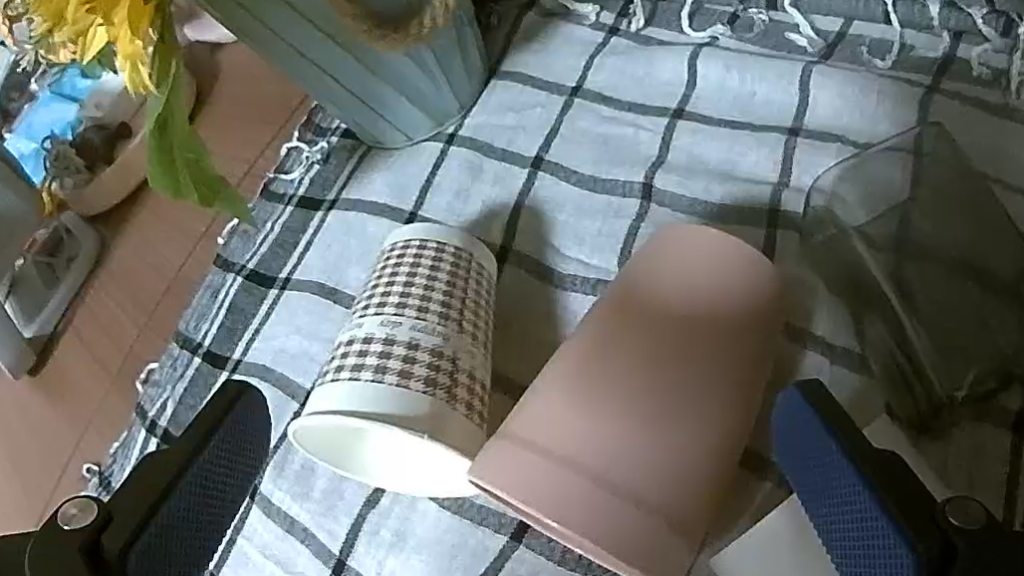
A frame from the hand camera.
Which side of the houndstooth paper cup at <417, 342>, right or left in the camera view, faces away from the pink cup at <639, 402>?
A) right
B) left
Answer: B
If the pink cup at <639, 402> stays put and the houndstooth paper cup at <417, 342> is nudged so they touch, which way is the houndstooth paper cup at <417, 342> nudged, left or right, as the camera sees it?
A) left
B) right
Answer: B
